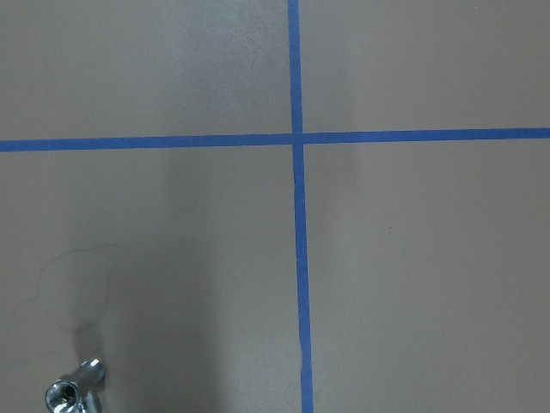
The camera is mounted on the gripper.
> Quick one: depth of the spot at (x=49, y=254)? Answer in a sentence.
The distance between the lens and the spot at (x=49, y=254) is 34.3 cm.
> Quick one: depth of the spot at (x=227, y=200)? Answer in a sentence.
The distance between the lens and the spot at (x=227, y=200) is 35.4 cm.
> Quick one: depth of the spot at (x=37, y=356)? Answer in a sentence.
The distance between the lens and the spot at (x=37, y=356) is 33.7 cm.
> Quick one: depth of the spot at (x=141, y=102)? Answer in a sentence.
The distance between the lens and the spot at (x=141, y=102) is 35.4 cm.
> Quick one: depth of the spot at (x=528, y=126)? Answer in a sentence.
The distance between the lens and the spot at (x=528, y=126) is 37.2 cm.
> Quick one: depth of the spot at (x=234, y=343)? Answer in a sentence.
The distance between the lens and the spot at (x=234, y=343) is 34.7 cm.
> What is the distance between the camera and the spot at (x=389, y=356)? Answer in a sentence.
By my estimate, the spot at (x=389, y=356) is 35.4 cm from the camera.
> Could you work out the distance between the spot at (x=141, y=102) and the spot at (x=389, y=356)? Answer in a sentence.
The actual distance between the spot at (x=141, y=102) and the spot at (x=389, y=356) is close to 31.7 cm.
